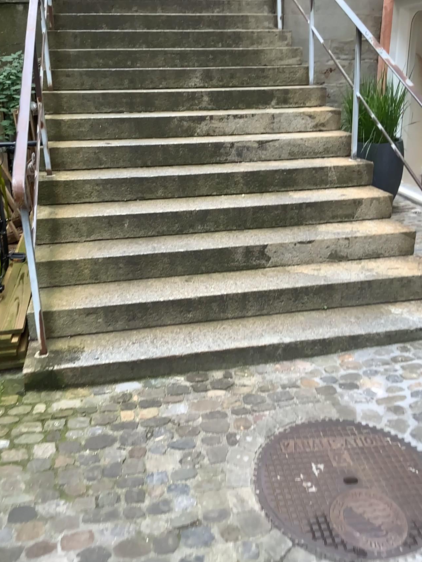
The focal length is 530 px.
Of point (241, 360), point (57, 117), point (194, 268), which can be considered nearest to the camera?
point (241, 360)

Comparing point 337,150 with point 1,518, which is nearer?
point 1,518

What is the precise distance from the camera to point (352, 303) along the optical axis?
10.2ft

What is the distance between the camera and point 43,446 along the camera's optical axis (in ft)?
7.25

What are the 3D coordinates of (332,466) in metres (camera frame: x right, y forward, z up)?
(0.48, 2.10, -0.73)

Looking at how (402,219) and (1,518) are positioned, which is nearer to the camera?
(1,518)

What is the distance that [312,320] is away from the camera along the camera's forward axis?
2.99 meters

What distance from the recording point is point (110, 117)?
13.3ft

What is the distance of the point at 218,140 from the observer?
13.1 ft

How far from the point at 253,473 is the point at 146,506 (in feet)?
1.40

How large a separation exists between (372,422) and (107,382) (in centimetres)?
125

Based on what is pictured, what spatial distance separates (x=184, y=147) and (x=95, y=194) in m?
0.81

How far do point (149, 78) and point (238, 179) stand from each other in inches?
59.7

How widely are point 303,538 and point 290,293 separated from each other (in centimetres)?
155

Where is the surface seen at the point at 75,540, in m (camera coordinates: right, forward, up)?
(-0.45, 1.78, -0.86)

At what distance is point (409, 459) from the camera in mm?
2122

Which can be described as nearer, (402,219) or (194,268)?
(194,268)

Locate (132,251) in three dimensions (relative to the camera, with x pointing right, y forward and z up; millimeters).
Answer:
(-486, 3247, 183)

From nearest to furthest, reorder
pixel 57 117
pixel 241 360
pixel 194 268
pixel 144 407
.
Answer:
pixel 144 407 < pixel 241 360 < pixel 194 268 < pixel 57 117

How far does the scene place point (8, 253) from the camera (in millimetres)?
3173

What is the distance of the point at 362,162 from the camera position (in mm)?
3988

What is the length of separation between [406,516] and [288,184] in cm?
240

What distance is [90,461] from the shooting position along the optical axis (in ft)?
7.00
